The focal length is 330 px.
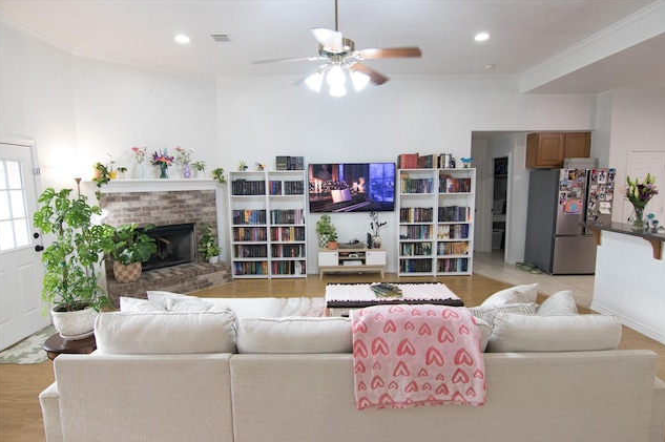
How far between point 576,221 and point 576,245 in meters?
0.37

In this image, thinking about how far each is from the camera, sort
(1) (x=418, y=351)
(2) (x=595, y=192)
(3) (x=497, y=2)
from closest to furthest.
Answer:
(1) (x=418, y=351) → (3) (x=497, y=2) → (2) (x=595, y=192)

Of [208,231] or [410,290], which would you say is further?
[208,231]

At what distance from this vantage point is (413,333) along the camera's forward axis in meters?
1.56

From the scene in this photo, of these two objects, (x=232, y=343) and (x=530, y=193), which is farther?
(x=530, y=193)

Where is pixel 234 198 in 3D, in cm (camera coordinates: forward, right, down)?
(536, -157, -35)

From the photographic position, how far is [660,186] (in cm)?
519

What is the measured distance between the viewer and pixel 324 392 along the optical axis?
5.19 ft

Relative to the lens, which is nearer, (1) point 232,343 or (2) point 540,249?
(1) point 232,343

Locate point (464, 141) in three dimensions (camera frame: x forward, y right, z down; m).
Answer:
(5.35, 2.11, -1.27)

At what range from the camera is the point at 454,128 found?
17.5 feet

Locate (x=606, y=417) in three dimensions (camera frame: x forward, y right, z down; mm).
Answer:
(1607, 1312, 941)

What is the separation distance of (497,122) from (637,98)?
200cm

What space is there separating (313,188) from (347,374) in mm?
3909

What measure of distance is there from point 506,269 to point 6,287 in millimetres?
6564

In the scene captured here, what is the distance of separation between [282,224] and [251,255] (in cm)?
71

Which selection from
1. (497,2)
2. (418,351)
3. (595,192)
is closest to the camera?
(418,351)

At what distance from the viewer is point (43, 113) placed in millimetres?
3672

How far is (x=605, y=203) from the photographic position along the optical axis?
15.8ft

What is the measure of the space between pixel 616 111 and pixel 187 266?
6.83 metres

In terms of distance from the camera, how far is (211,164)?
523cm

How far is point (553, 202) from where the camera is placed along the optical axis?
5.17 meters

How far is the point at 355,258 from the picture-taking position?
512 cm
